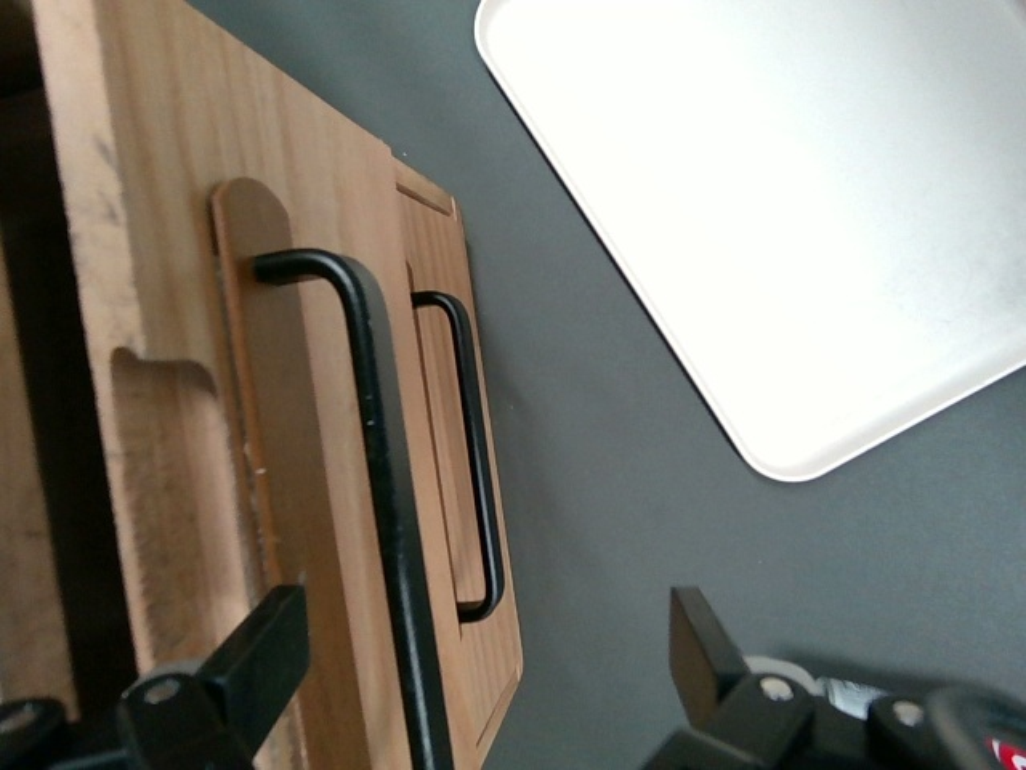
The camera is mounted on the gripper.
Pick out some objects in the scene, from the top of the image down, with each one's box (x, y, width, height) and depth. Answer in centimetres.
1. white tray: [476, 0, 550, 481], 37.8 cm
2. wooden drawer cabinet: [0, 0, 521, 768], 16.4 cm

